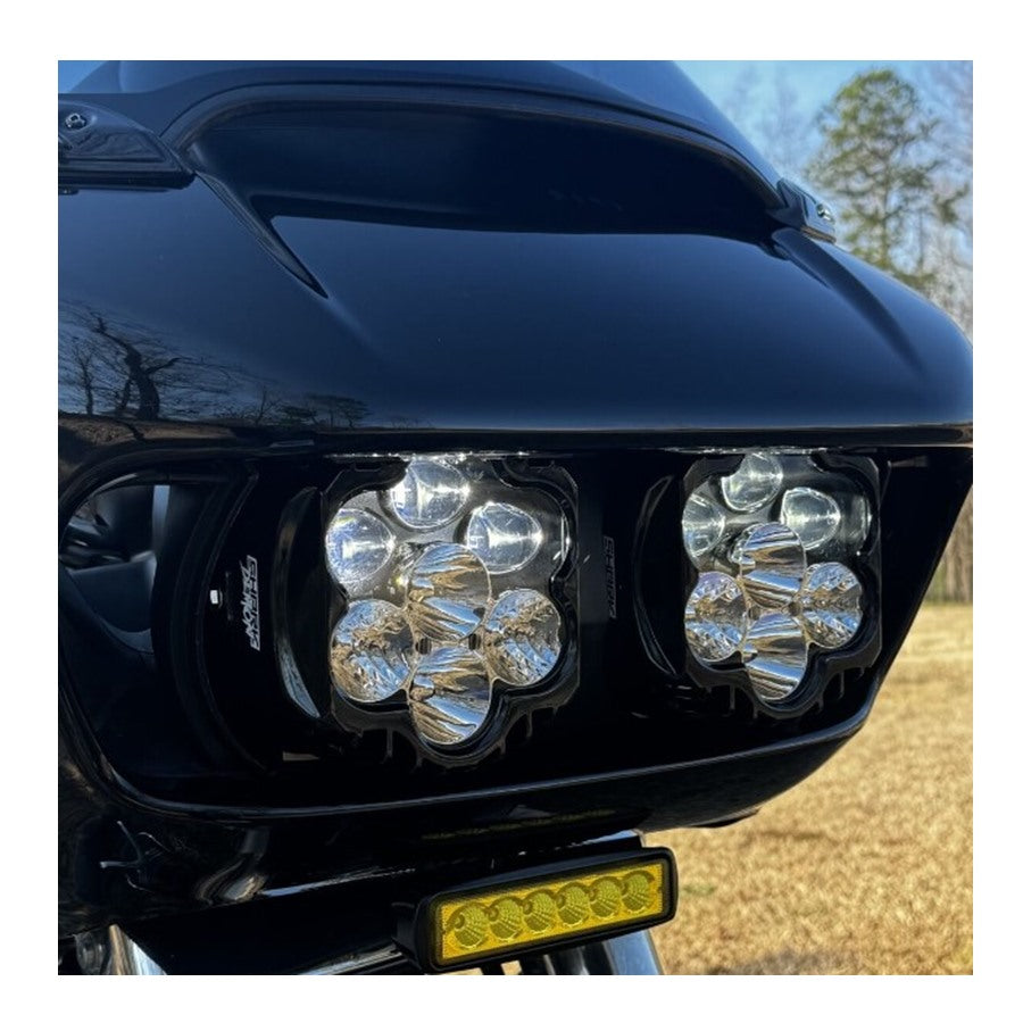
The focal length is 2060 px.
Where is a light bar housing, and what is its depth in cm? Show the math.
Pixel: (542, 909)
Opposite edges: (399, 939), (674, 880)
Size in the image = √((674 - 399)² + (939 - 880)²) = 281 px
Physical size ≈ 12.5 cm
Depth = focal length × physical size / size in the image = 2060 × 12.5 / 281 = 91.6 cm
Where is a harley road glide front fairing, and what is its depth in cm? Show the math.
Pixel: (460, 506)
Opposite edges: (147, 970), (720, 117)
Size in the image = √((720 - 147)² + (970 - 117)²) = 1028 px
Physical size ≈ 43.2 cm
Depth = focal length × physical size / size in the image = 2060 × 43.2 / 1028 = 86.6 cm
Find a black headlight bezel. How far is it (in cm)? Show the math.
Pixel: (559, 745)
Opposite edges: (61, 683), (921, 595)
Size in the image = √((921 - 61)² + (683 - 595)²) = 864 px
Physical size ≈ 36.8 cm
Depth = focal length × physical size / size in the image = 2060 × 36.8 / 864 = 87.7 cm
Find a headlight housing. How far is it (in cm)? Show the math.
Pixel: (441, 601)
Opposite edges: (391, 740), (491, 458)
Size in the image = √((491 - 391)² + (740 - 458)²) = 299 px
Physical size ≈ 12.3 cm
Depth = focal length × physical size / size in the image = 2060 × 12.3 / 299 = 84.7 cm
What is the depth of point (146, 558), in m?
0.846
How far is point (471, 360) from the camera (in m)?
0.818
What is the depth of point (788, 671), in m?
0.934
